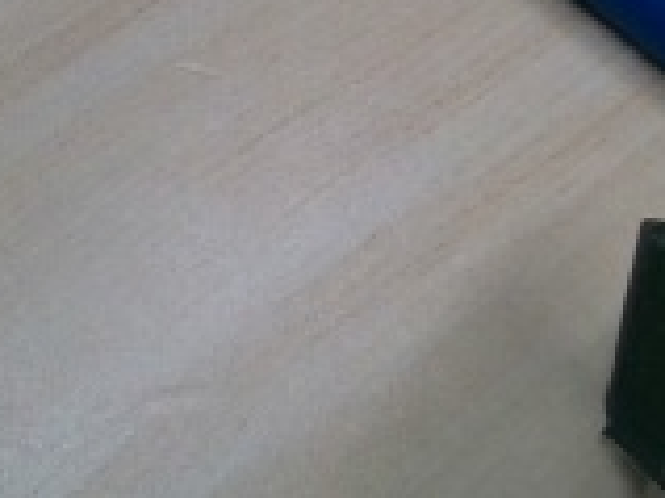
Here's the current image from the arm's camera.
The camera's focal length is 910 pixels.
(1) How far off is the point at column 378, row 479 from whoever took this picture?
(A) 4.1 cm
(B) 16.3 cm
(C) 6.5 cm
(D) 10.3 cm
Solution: (D)
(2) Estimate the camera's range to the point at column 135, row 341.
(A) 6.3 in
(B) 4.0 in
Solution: (B)
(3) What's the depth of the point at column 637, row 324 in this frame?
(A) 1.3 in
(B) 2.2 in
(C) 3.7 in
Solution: (C)
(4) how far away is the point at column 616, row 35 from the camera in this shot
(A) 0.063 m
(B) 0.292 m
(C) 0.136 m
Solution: (C)
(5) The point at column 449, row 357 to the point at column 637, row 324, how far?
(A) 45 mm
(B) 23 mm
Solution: (B)
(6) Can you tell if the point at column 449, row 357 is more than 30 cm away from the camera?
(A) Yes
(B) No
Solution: (B)
